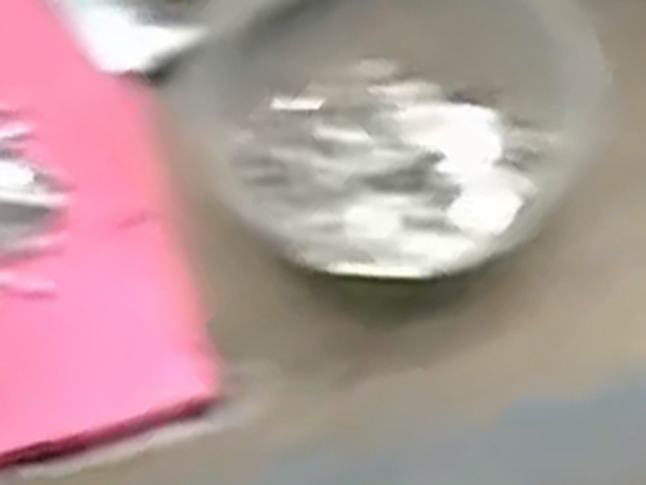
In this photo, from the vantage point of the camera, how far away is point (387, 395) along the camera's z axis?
0.452 meters

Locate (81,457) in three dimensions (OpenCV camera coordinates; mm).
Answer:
(-62, 55, 452)

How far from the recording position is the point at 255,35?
48.5 centimetres

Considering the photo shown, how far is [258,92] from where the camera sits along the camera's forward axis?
48.2 cm

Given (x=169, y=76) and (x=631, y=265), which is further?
(x=169, y=76)

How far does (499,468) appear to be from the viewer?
0.431 metres

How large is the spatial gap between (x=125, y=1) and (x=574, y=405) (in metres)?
0.188

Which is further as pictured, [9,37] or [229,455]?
[9,37]

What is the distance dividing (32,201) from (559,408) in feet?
0.518

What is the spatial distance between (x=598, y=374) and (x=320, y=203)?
0.089m

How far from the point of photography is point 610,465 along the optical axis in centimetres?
43.2

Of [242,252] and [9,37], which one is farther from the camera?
[9,37]

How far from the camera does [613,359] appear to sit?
44.5 cm

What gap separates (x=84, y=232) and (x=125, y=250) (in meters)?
0.015

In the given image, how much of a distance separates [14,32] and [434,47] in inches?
5.00

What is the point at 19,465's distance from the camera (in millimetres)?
453

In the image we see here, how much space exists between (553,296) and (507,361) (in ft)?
0.072

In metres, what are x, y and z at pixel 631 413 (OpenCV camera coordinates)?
(0.080, 0.044, 0.439)

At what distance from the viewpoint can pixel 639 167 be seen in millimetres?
477

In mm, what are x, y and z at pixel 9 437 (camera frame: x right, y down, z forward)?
(-81, 50, 456)

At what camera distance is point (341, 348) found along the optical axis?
0.459 m
